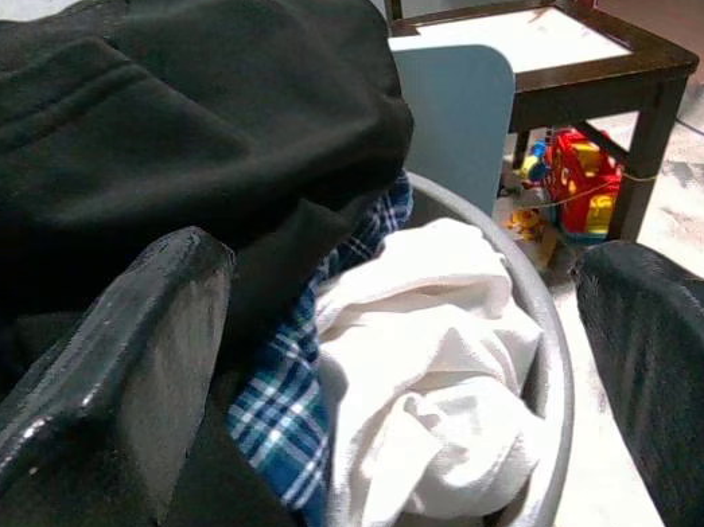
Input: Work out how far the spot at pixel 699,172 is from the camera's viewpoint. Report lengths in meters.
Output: I'd say 1.22 meters.
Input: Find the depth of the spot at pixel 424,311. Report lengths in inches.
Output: 7 inches.
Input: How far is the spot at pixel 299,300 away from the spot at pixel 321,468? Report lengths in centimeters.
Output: I'd say 5 centimeters.
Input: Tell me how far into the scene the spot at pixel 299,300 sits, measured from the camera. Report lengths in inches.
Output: About 7 inches.
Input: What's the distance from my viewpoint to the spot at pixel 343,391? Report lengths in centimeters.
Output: The spot at pixel 343,391 sits about 16 centimeters away.
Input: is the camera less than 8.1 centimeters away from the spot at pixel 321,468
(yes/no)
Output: no
